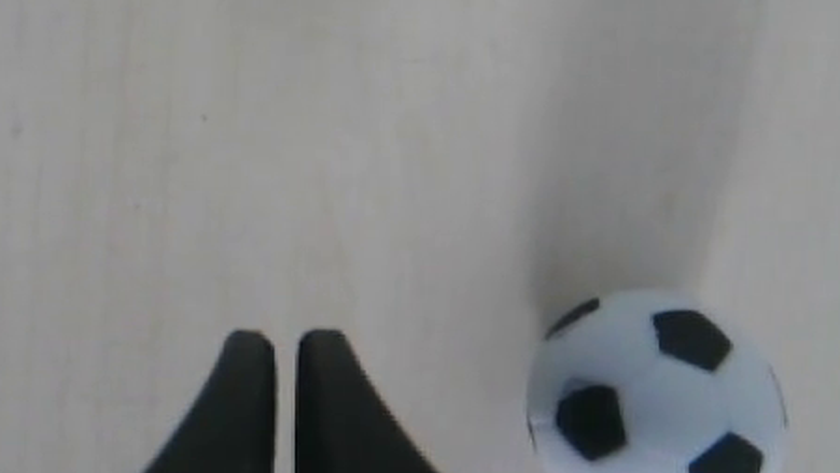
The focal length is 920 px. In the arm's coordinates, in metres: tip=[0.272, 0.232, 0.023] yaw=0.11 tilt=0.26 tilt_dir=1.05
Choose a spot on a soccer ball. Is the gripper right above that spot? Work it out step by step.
Soccer ball: pixel (658, 415)
Where the gripper would land: (266, 330)
Offset right in the image ≈ 0.046 m
Offset up in the image ≈ -0.001 m
Image right, in the arm's axes = (cos(yaw), sin(yaw)) = (cos(0.11), sin(0.11)) = (0.994, 0.110)
Image up, in the arm's axes = (-sin(yaw), cos(yaw)) = (-0.110, 0.994)
Move = offset right × image right + offset up × image up = 0.046 × (0.994, 0.110) + (-0.001) × (-0.110, 0.994) = (0.046, 0.004) m
New position = tip + move = (0.272, 0.232) + (0.046, 0.004) = (0.318, 0.236) m
Distance to move = √(0.046² + 0.004²) = 0.046 m
Lined up (within 0.02 m)? 0.046 ≥ 0.02, so no
